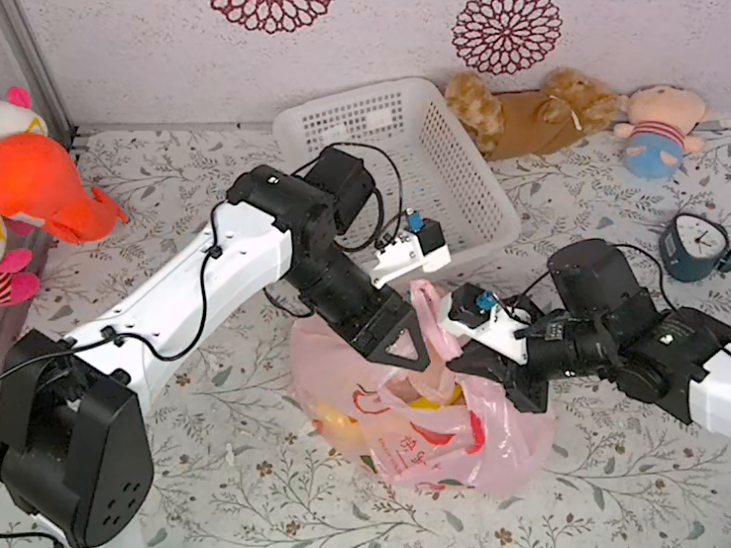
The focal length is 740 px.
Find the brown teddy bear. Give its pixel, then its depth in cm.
(557, 117), 109.1 cm
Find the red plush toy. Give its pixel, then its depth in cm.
(43, 180), 88.8 cm
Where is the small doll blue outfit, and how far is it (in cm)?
(660, 129), 114.2 cm
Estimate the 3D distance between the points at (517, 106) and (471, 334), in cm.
51.9
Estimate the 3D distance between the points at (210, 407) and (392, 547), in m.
0.28
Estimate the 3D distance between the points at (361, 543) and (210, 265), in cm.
45.7
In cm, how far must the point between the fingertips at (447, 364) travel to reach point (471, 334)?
11.0
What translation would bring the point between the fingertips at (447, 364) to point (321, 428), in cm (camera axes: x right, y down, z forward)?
-14.2, 10.6, 12.3
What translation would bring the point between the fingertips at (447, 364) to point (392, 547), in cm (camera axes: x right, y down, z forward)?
-5.7, 21.4, 4.5
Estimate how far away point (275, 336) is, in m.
0.99
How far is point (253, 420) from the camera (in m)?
0.92
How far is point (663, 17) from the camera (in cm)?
112.3
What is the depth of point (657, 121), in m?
1.16
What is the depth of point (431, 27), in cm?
114.2
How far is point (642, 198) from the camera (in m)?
1.15
